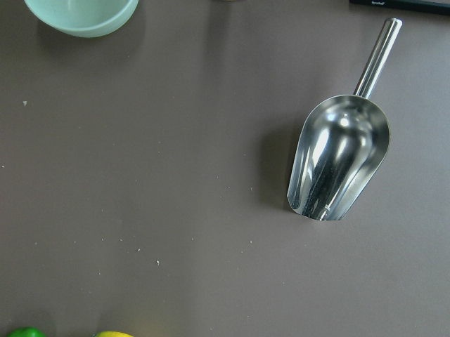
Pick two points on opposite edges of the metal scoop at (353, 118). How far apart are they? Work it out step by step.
Actual span ≈ 8.4 cm
Edges: (316, 106), (389, 130)
Span in the image = sqrt((389 - 316)^2 + (130 - 106)^2) = 77 px
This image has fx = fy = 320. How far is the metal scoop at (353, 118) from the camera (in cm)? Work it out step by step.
Depth = focal length * actual span / span in the image = 320 * 8.4 / 77 = 34.9 cm
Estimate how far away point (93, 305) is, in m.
0.382
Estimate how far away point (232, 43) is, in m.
0.409
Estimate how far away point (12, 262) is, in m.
0.385
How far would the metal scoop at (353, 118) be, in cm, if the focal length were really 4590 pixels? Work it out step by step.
Depth = focal length * actual span / span in the image = 4590 * 8.4 / 77 = 500.7 cm
